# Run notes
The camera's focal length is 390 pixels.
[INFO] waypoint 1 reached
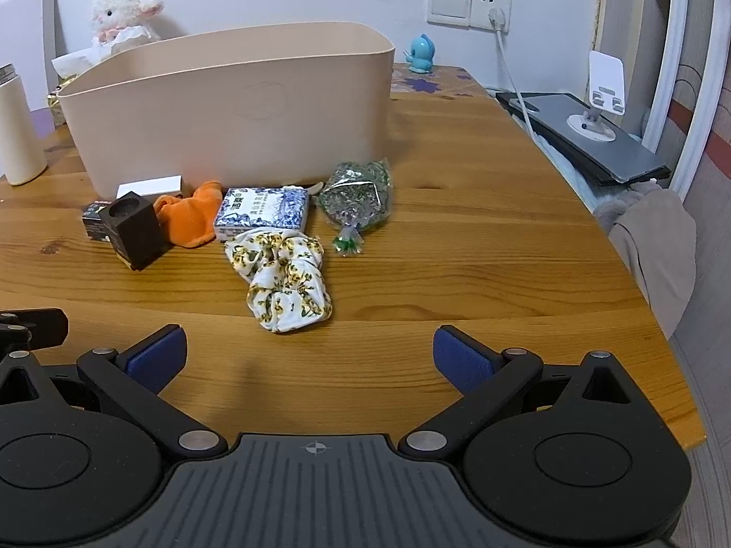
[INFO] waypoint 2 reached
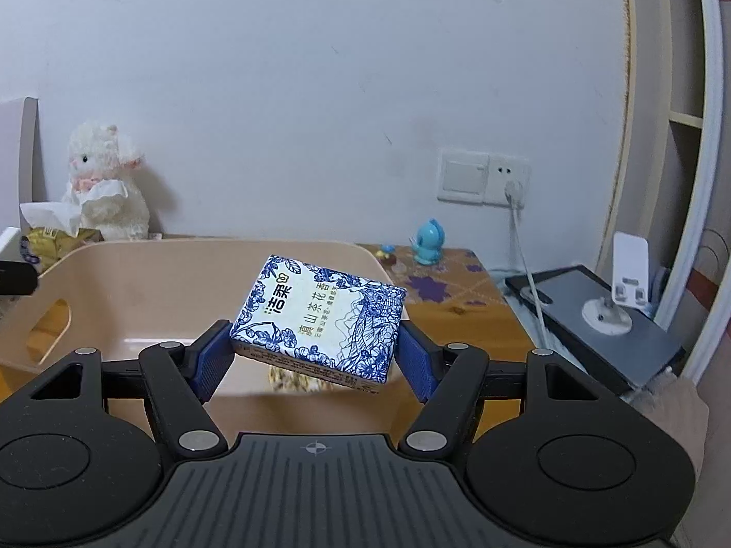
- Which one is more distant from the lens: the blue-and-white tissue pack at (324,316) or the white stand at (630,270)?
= white stand
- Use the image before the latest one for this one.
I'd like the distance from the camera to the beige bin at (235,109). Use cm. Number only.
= 27.7
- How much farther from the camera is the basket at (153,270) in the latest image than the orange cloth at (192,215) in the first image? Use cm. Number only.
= 9.0
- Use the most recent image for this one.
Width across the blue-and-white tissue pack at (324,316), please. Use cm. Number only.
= 5.7
